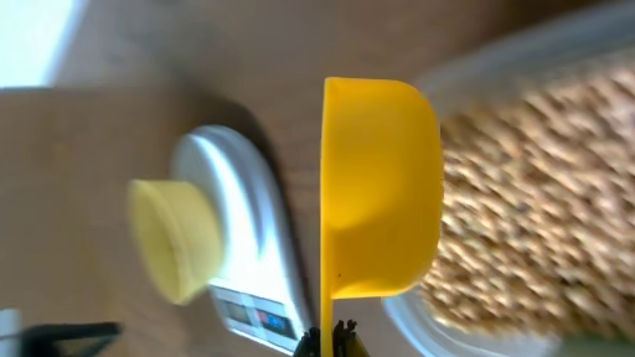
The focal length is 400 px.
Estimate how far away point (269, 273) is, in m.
0.35
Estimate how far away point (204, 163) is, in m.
0.35
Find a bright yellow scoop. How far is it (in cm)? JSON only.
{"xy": [380, 130], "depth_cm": 10.1}
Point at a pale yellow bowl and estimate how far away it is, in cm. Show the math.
Location: (170, 208)
Endpoints: (159, 181), (198, 290)
Size in the image = sqrt((198 - 159)**2 + (290 - 181)**2) = 116 px
True size ~ 10.0 cm
Distance from the camera = focal length * true size / size in the image = 400 * 10.0 / 116 = 34.5 cm
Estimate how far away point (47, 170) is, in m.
0.96
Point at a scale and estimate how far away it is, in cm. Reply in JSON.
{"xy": [217, 160], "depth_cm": 33.3}
